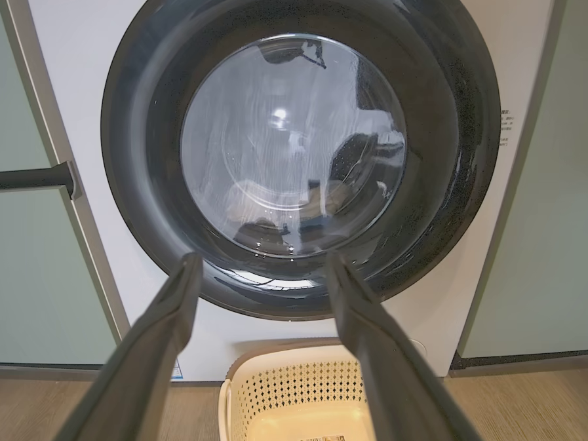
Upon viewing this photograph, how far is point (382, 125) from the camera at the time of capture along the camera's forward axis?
1.347 feet

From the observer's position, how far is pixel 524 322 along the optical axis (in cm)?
59.3

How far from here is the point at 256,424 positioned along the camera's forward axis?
59.7cm

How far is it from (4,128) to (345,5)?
0.458 m

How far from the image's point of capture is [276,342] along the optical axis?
23.67 inches

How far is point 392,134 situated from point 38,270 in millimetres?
600

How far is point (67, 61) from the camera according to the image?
356 millimetres

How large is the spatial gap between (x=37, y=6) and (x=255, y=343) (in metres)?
0.594

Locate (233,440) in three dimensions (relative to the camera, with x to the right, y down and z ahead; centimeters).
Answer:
(-9.2, 33.5, 48.3)

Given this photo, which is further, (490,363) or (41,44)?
(490,363)

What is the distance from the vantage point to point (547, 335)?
615 mm

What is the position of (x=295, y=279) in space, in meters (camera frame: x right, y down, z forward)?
(0.001, 0.088, 0.481)

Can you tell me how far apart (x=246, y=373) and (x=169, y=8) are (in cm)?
55.4

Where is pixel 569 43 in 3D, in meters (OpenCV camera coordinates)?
(0.314, -0.202, 0.371)

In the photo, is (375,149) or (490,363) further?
(490,363)

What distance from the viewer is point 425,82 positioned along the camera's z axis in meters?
0.362

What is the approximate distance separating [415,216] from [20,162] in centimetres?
55.4

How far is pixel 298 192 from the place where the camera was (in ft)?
1.511

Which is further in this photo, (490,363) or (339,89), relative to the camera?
(490,363)

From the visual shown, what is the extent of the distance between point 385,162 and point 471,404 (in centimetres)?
53.1

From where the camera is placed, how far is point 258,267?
483 mm
